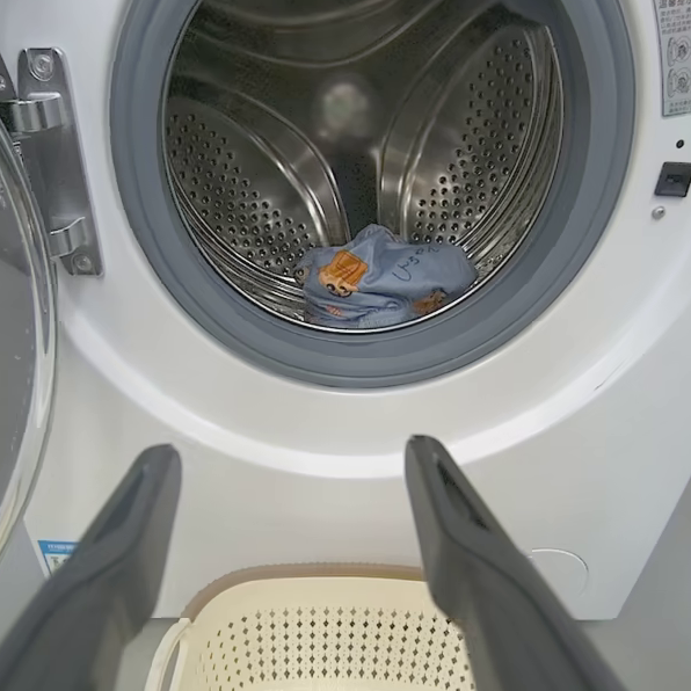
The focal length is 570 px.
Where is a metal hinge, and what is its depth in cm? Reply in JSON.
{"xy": [38, 116], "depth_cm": 32.3}
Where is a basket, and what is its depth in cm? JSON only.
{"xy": [312, 676], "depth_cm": 53.0}
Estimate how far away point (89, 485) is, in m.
0.47
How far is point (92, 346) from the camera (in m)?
0.42
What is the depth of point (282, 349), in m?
0.44
